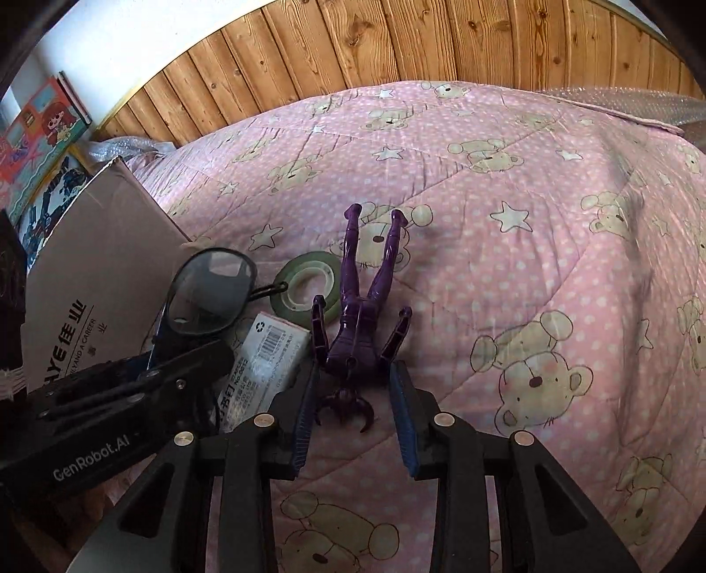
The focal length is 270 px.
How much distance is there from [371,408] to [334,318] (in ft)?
0.167

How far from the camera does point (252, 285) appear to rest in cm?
15.2

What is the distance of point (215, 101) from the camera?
1.188 ft

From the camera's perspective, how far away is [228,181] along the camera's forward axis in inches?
10.67

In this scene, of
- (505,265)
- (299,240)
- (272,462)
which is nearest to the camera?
(272,462)

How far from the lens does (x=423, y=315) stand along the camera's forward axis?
135mm

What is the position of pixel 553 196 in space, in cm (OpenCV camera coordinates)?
(14.7, -7.4, 15.1)

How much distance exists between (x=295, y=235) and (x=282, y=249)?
0.015m

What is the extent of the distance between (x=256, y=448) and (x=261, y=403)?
5.4 centimetres

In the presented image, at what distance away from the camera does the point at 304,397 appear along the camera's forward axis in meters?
0.090

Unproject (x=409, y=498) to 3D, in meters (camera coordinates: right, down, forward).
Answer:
(0.023, 0.087, 0.092)

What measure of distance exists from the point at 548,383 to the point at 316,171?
24.2 centimetres

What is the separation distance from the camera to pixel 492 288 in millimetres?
132

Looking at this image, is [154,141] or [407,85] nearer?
[407,85]

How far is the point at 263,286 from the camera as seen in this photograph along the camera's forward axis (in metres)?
0.162

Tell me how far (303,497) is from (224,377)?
7.3 centimetres

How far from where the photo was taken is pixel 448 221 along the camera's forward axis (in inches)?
6.48

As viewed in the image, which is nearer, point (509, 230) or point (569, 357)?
point (569, 357)

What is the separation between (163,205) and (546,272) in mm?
446

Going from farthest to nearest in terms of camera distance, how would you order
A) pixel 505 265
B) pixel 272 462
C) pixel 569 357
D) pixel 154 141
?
pixel 154 141, pixel 505 265, pixel 569 357, pixel 272 462

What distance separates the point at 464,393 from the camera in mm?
110

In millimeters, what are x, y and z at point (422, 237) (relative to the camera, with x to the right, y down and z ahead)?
(41, -37, 161)
